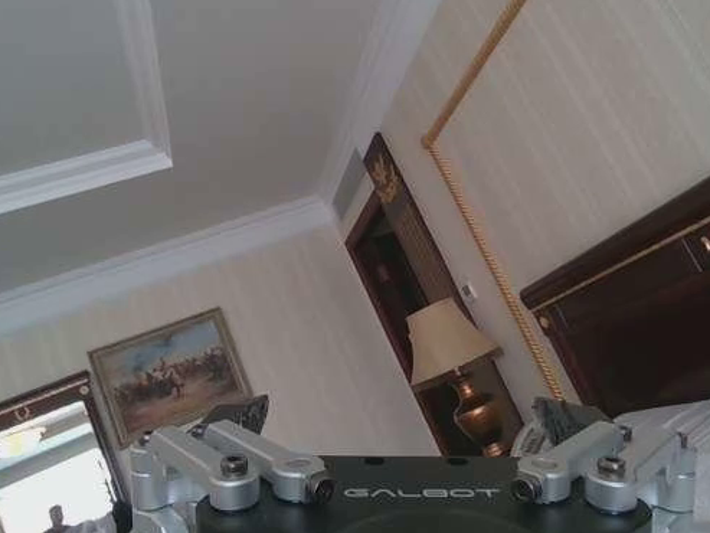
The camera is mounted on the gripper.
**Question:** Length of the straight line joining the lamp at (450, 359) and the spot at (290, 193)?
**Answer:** Approximately 6.3 ft.

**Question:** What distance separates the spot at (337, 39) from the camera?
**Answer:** 8.2 ft or so.

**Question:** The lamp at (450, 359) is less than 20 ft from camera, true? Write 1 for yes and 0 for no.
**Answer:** 1

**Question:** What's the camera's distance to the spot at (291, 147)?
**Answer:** Roughly 10.7 ft from the viewpoint.

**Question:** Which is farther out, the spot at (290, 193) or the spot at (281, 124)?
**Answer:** The spot at (290, 193) is the more distant one.

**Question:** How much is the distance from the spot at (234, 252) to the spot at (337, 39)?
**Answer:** My estimate is 5.7 ft.

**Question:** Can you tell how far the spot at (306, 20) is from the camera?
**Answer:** 7.6 ft.

